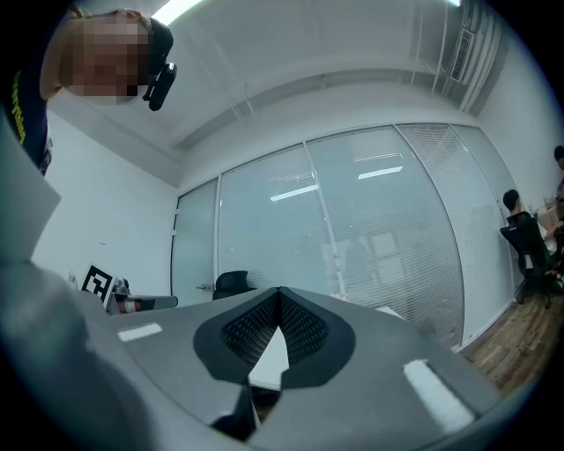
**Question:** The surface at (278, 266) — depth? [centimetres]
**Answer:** roughly 104.1 centimetres

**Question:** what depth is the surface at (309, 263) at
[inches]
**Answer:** roughly 38.2 inches

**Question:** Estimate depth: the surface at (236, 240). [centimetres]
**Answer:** roughly 123.3 centimetres

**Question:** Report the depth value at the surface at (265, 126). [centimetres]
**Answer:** roughly 159.6 centimetres

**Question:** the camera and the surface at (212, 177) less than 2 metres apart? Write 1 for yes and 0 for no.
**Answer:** 1

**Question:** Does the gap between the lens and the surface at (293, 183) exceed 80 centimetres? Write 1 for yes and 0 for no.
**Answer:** 1

